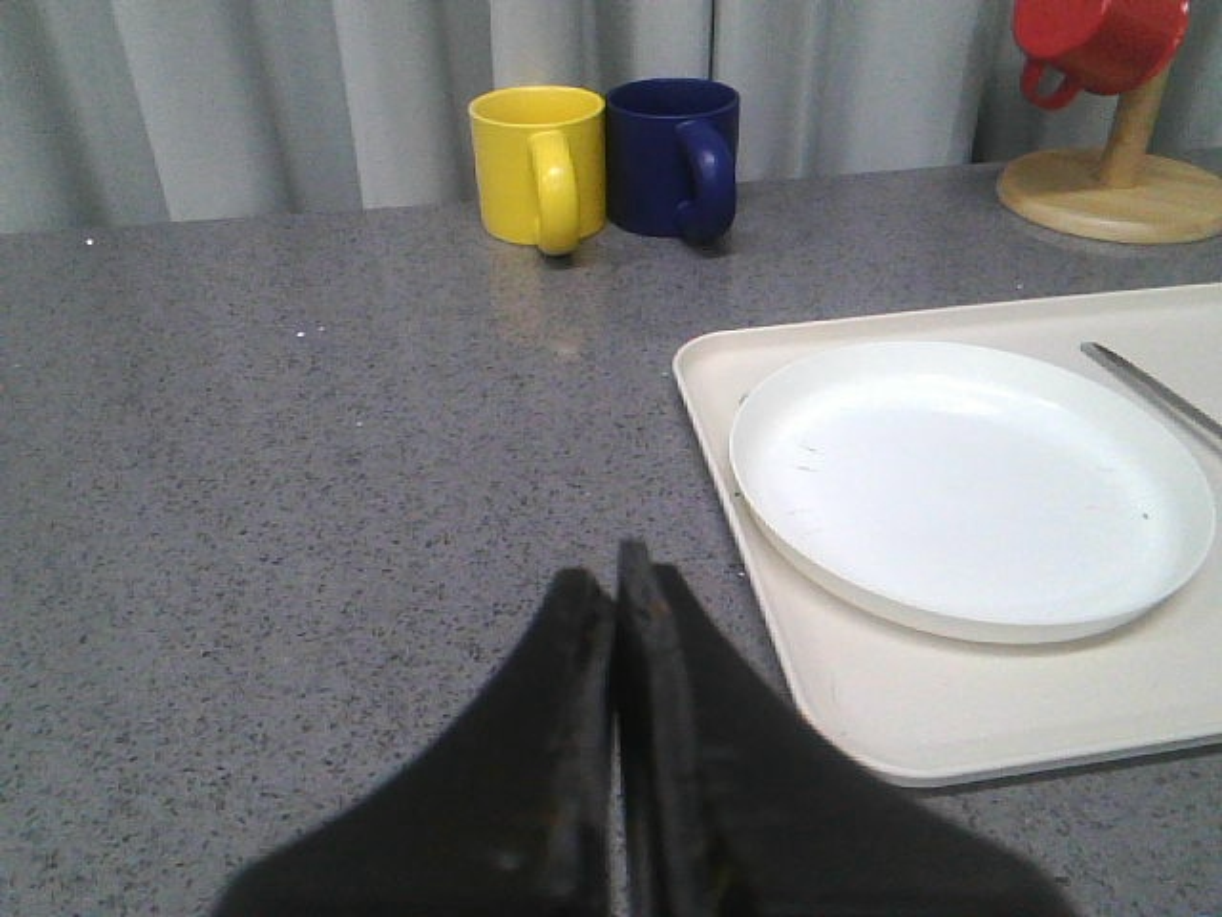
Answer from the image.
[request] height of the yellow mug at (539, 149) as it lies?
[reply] It stands 80 millimetres high.
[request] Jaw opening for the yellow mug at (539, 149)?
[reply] Just about 84 millimetres.
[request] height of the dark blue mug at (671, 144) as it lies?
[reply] Its top is 81 millimetres up.
